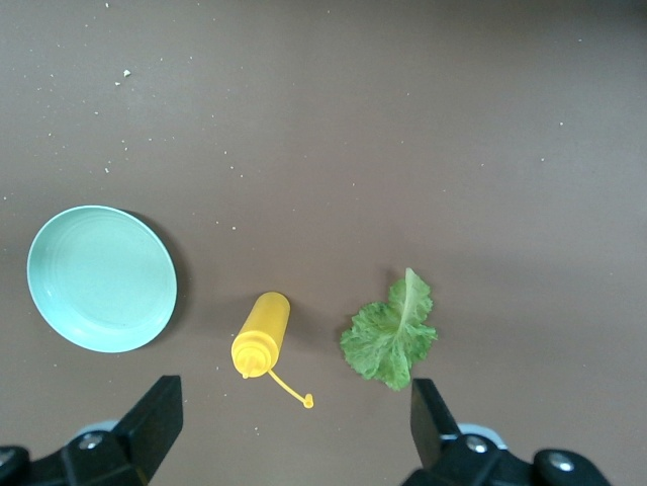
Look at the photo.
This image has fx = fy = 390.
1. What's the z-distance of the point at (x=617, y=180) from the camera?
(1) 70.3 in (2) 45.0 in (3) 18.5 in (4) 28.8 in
3
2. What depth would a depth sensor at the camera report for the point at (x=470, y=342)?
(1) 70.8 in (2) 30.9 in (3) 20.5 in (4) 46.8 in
3
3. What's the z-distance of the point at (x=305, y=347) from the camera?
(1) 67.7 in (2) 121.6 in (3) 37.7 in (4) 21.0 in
4
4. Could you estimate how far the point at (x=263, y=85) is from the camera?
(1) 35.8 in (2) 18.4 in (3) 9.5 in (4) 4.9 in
2
